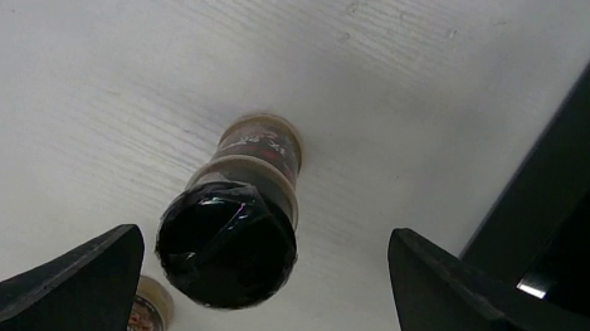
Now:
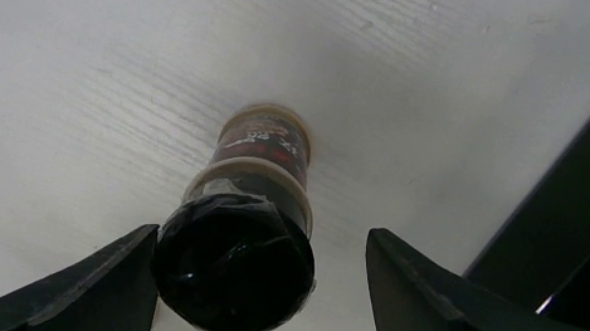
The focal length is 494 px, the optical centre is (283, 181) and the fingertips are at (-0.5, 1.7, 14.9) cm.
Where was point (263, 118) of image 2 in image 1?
[255, 125]
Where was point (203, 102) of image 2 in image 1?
[202, 116]
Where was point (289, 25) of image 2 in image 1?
[275, 42]
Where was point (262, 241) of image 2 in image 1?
[248, 220]
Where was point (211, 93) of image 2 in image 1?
[210, 107]
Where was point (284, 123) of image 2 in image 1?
[275, 129]
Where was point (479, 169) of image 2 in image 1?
[460, 161]
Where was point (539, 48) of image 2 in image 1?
[503, 47]
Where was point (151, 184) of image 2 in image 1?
[160, 193]
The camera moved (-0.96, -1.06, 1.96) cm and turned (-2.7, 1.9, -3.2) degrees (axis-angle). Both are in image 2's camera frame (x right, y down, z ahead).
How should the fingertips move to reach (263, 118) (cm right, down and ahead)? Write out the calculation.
Same point in image 1: (255, 125)
Lens distortion: small
With the camera's turn undone = (255, 125) rotated by (2.7, -1.9, 3.2) degrees = (242, 99)
Shift in x = 242 - 263 = -21 px
Pixels from centre = 242 - 283 = -41 px
Depth = (focal length × move right - pixels from centre × move ahead) / shift = (494 × (-0.96) - (-41) × 1.96) / (-21) = (-474.24 - (-80.36)) / (-21) = -393.88 / (-21) = 18.8 cm
Right of the camera = (x - centre x) × depth / focal length = (263 - 283) × 18.8 / 494 = -0.8 cm
Down from the camera = (y - centre y) × depth / focal length = (118 - 181) × 18.8 / 494 = -2.4 cm
Offset = (right, down, depth) - fingertips = (-0.8, -2.4, 18.8) - (-0.5, 1.7, 14.9) = (-0.3, -4.1, 3.9) cm
Between the fingers? no
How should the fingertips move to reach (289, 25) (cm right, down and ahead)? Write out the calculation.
Same point in image 1: (275, 42)
Lens distortion: small
With the camera's turn undone = (275, 42) rotated by (2.7, -1.9, 3.2) degrees = (267, 16)
Shift in x = 267 - 289 = -22 px
Pixels from centre = 267 - 283 = -16 px
Depth = (focal length × move right - pixels from centre × move ahead) / shift = (494 × (-0.96) - (-16) × 1.96) / (-22) = (-474.24 - (-31.36)) / (-22) = -442.88 / (-22) = 20.1 cm
Right of the camera = (x - centre x) × depth / focal length = (289 - 283) × 20.1 / 494 = 0.2 cm
Down from the camera = (y - centre y) × depth / focal length = (25 - 181) × 20.1 / 494 = -6.3 cm
Offset = (right, down, depth) - fingertips = (0.2, -6.3, 20.1) - (-0.5, 1.7, 14.9) = (0.7, -8.0, 5.2) cm
Between the fingers? no
